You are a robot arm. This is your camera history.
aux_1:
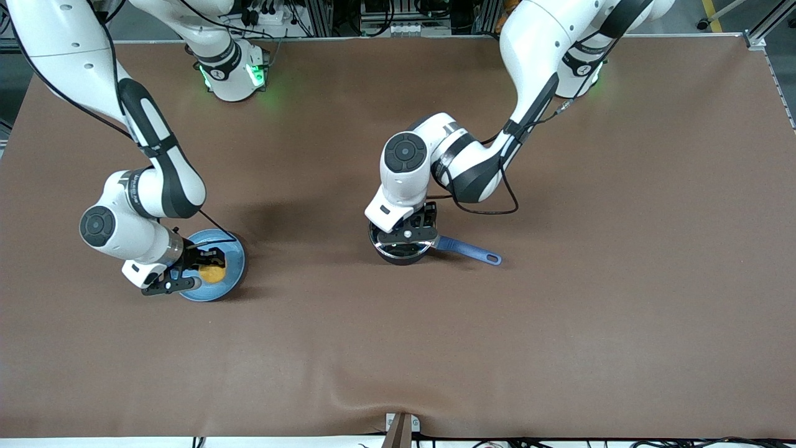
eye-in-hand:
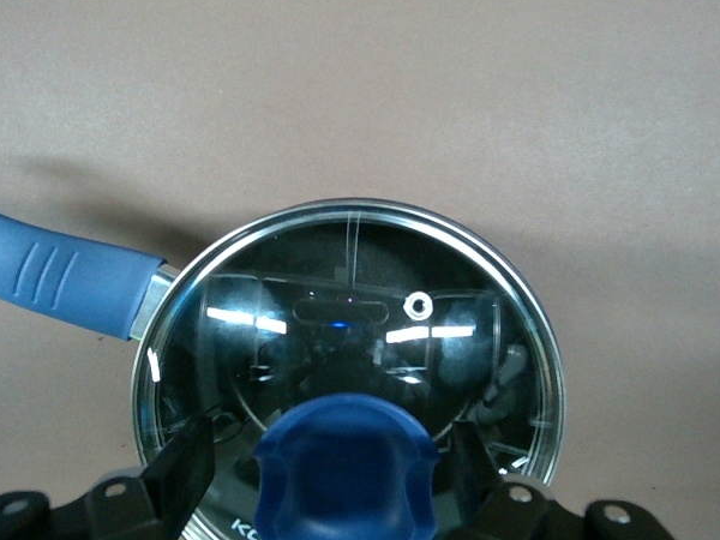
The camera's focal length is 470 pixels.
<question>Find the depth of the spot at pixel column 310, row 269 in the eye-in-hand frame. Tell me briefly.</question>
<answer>Roughly 18.6 cm from the viewpoint.</answer>
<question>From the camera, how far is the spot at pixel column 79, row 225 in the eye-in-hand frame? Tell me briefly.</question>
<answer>I'd say 25.6 cm.</answer>
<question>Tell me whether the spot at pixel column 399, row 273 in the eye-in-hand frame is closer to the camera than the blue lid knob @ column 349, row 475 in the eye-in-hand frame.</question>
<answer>No</answer>
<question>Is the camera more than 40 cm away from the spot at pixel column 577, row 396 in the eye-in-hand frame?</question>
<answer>No</answer>
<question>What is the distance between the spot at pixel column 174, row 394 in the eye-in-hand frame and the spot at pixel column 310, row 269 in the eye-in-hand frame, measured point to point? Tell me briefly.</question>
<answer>~7.6 cm</answer>
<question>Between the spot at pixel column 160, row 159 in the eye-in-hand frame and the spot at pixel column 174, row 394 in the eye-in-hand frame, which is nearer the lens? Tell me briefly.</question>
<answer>It's the spot at pixel column 174, row 394 in the eye-in-hand frame.</answer>
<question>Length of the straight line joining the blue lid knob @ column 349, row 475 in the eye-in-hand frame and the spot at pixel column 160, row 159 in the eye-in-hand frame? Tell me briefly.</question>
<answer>roughly 19.5 cm</answer>
